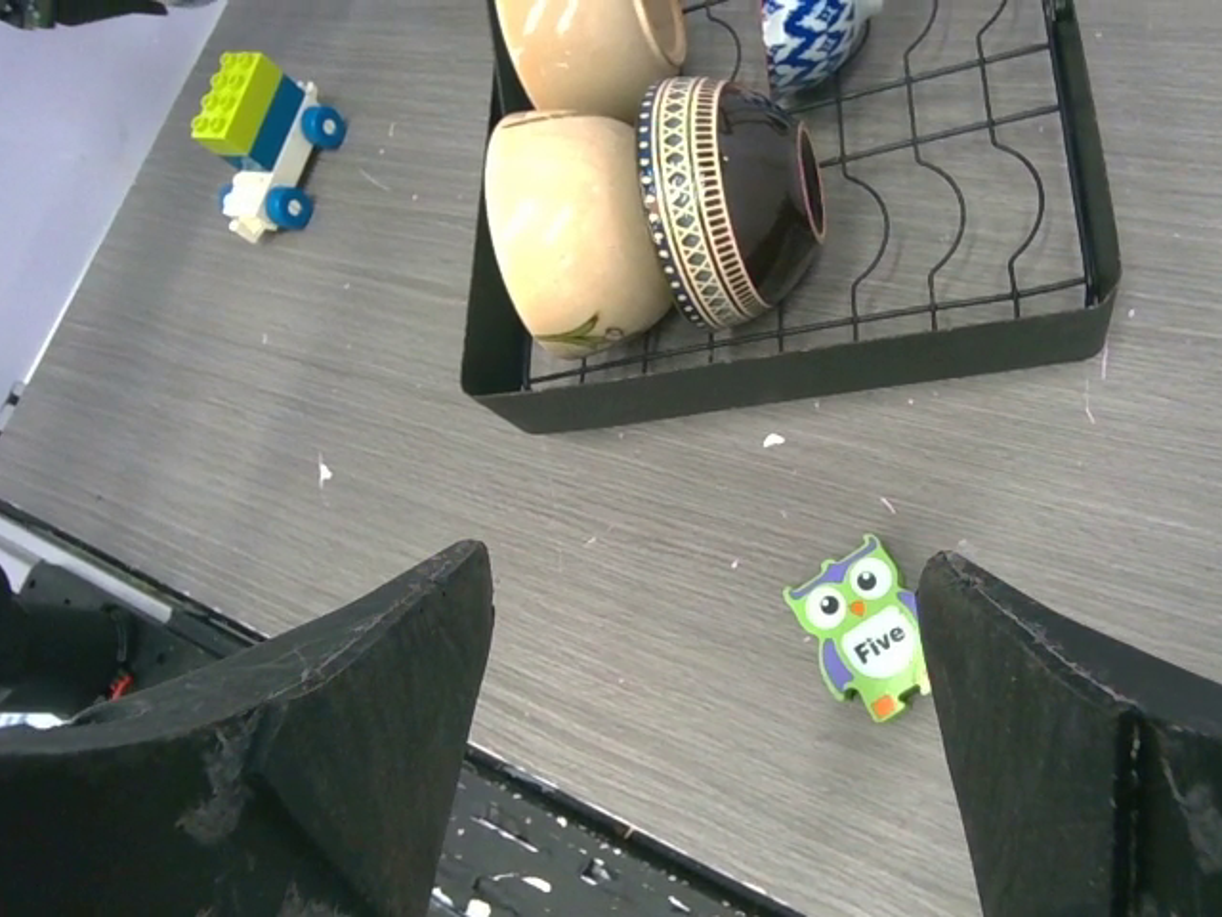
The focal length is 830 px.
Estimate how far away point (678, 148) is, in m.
0.324
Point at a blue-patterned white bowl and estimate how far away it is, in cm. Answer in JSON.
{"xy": [799, 46], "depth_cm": 37.8}
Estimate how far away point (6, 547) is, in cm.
57.2
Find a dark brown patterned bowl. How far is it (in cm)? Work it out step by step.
Position in the image: (732, 190)
Edge pixels: (711, 78), (755, 318)
Apparent size = √((755 - 711)² + (318 - 78)²) = 244 px
Real size ≈ 10.0 cm
Depth = focal length × real size / apparent size = 830 × 10.0 / 244 = 34.0 cm
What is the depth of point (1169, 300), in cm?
36.1
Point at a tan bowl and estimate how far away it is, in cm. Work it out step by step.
Position in the image: (575, 249)
Edge pixels: (547, 111), (599, 350)
Apparent size = √((599 - 547)² + (350 - 111)²) = 245 px
Real size ≈ 10.4 cm
Depth = focal length × real size / apparent size = 830 × 10.4 / 245 = 35.2 cm
